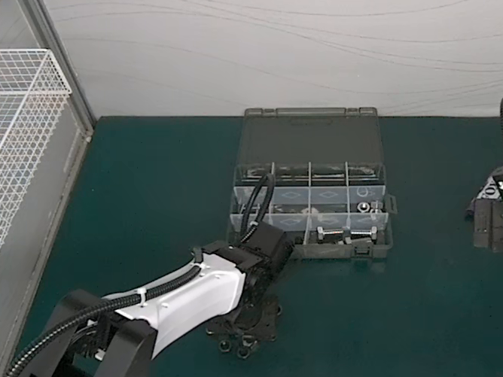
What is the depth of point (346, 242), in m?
1.01
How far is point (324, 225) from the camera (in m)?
1.04
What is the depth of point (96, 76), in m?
1.18
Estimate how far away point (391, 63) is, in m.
1.18
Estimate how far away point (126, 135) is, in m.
1.23
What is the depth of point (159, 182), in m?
1.09
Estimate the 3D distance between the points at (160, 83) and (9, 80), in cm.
39.9
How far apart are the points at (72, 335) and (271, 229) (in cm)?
35.2
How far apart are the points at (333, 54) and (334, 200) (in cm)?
30.6
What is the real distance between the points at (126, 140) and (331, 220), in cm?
51.2
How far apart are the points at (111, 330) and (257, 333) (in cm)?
34.4
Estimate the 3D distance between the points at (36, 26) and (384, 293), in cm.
82.9
